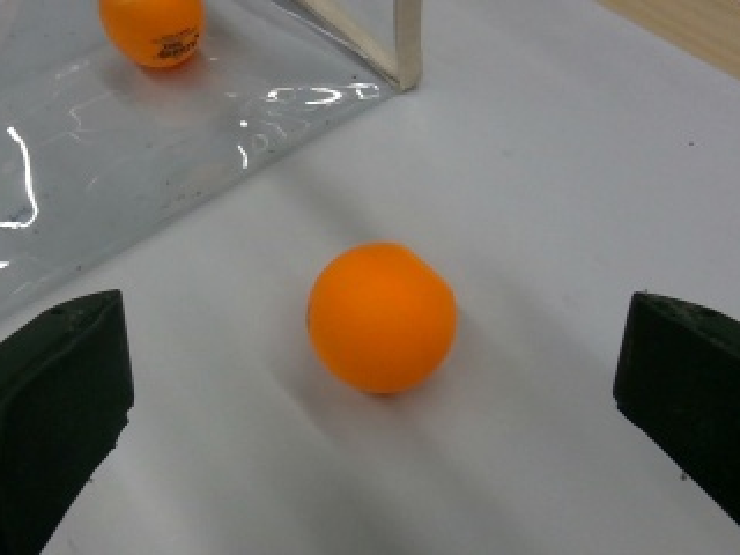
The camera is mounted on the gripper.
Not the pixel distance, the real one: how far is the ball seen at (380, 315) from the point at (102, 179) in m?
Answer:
about 0.125 m
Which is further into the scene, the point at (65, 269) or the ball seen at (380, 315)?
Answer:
the point at (65, 269)
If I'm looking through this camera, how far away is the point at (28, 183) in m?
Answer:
about 0.175 m
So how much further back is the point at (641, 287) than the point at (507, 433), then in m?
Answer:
about 0.027 m
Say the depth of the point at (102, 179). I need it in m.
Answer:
about 0.178 m
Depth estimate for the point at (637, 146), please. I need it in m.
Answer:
about 0.204 m
